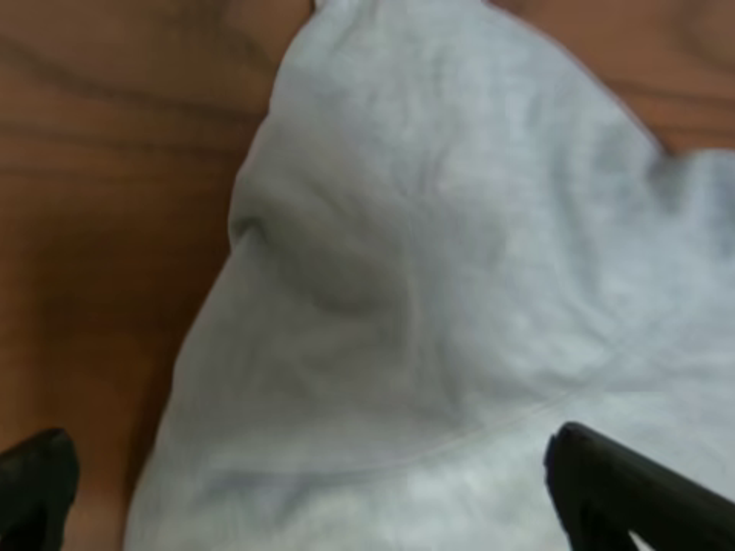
Query: Do you know how far the fingertips are from the cloth @ column 504, row 276?
Result: 11.5 centimeters
